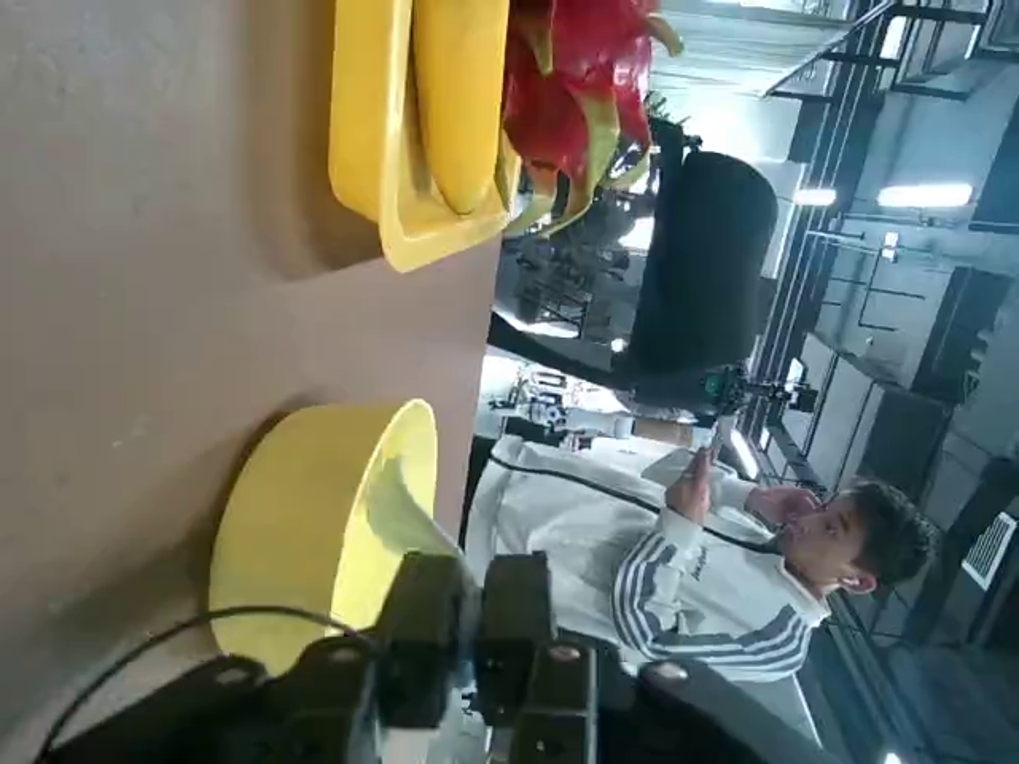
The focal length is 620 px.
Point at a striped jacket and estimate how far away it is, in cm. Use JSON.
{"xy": [653, 584], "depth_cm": 116.5}
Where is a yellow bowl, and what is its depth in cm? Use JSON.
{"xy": [298, 545], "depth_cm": 18.0}
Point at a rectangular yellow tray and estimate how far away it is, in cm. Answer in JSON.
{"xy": [379, 175], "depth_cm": 20.1}
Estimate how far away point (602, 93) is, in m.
0.30
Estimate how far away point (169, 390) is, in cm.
16.2
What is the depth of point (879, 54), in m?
5.51
